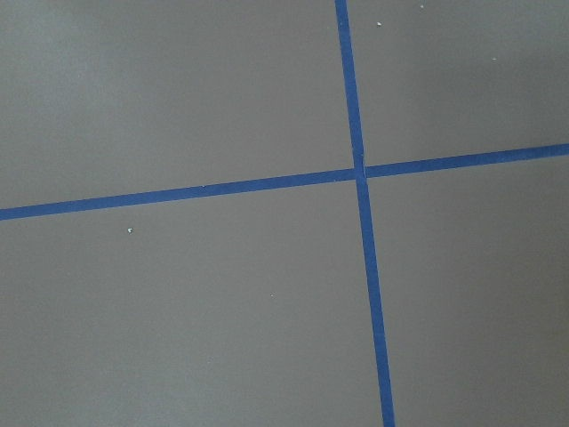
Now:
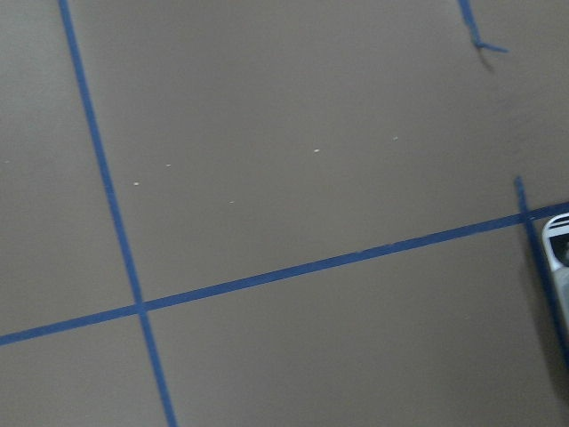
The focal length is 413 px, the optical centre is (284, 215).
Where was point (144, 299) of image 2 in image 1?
[364, 164]
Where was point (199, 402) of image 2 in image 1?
[414, 296]
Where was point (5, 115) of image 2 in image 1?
out of view
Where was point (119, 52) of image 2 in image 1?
out of view
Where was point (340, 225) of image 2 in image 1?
out of view
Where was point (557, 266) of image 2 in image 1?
out of view
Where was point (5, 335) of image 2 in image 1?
[179, 190]
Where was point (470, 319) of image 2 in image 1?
out of view
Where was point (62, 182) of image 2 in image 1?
[277, 12]
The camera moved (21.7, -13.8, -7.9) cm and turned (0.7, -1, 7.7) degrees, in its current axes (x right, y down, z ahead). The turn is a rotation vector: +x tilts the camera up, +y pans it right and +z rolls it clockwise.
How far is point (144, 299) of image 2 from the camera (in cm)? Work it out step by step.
Same point in image 1: (364, 164)
Lens distortion: small
With the camera's turn undone = (364, 164) rotated by (-0.7, 1, -7.7) degrees = (364, 158)
Shift in x = 364 − 144 = 220 px
Pixels from centre = 364 − 284 = 80 px
Depth = (focal length × move right − pixels from centre × move ahead) ÷ shift = (413 × 21.7 − 80 × (-7.9)) ÷ 220 = (8962.1 − (-632)) ÷ 220 = 9594.1 ÷ 220 = 43.6 cm
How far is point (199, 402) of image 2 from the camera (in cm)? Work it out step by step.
Same point in image 1: (414, 296)
Lens distortion: small
With the camera's turn undone = (414, 296) rotated by (-0.7, 1, -7.7) degrees = (432, 283)
Shift in x = 432 − 199 = 233 px
Pixels from centre = 432 − 284 = 148 px
Depth = (focal length × move right − pixels from centre × move ahead) ÷ shift = (413 × 21.7 − 148 × (-7.9)) ÷ 233 = (8962.1 − (-1169.2)) ÷ 233 = 10131.3 ÷ 233 = 43.5 cm
